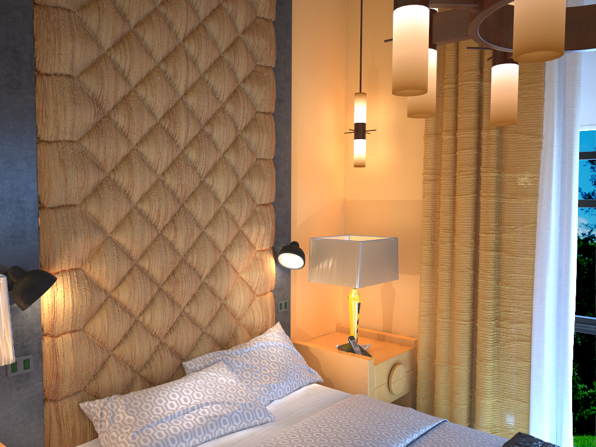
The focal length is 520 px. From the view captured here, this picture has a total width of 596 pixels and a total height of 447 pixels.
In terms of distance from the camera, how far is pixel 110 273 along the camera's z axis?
2509 mm

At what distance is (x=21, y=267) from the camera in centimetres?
224

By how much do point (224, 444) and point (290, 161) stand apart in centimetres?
189

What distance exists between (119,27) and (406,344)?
273 centimetres

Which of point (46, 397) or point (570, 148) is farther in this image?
point (570, 148)

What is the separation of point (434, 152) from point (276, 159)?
1055 millimetres

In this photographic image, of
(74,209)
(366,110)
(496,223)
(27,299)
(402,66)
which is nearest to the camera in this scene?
(402,66)

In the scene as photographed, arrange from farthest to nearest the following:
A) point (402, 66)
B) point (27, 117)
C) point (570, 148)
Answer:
point (570, 148)
point (27, 117)
point (402, 66)

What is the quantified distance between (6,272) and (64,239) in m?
0.27

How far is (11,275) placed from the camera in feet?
6.92

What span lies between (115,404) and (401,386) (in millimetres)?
1919

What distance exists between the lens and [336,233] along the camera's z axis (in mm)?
4090

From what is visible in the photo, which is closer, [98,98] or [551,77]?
[98,98]

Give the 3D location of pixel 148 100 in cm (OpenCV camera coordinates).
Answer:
(-77, -69, 264)

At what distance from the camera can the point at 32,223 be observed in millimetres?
2263

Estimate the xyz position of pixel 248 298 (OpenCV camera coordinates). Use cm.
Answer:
(-31, 40, 323)

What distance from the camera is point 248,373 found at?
2964mm

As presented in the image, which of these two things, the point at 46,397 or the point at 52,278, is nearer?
the point at 52,278

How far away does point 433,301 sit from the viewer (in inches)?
138

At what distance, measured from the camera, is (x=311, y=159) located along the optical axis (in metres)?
3.80

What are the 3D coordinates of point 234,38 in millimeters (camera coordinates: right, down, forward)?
(-379, -1167, 3069)

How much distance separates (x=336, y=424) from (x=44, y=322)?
142 centimetres

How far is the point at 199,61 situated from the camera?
2875 mm
